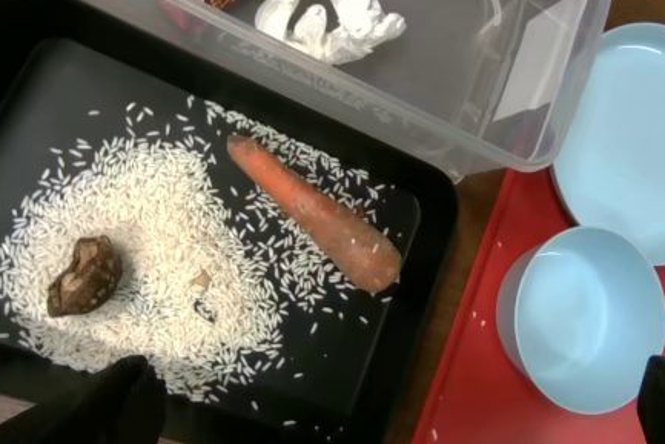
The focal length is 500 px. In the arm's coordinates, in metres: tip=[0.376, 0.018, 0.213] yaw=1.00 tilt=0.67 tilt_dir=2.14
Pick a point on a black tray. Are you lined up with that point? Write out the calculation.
Black tray: pixel (51, 60)
Going straight down, the gripper lands at: (285, 309)
Gap right in the picture: about -0.137 m
Gap up in the picture: about 0.139 m
Picture right, in the arm's axes = (cos(yaw), sin(yaw)) = (cos(1.00), sin(1.00)) = (0.540, 0.841)
Picture up, in the arm's axes = (-sin(yaw), cos(yaw)) = (-0.841, 0.540)
Move = gap right * picture right + gap up * picture up = -0.137 * (0.540, 0.841) + 0.139 * (-0.841, 0.540) = (-0.191, -0.040) m
New position = tip + move = (0.376, 0.018) + (-0.191, -0.040) = (0.185, -0.022) m
Distance to move = sqrt((-0.191)^2 + (-0.040)^2) = 0.195 m
Lined up (within 0.02 m)? 0.195 >= 0.02, so no
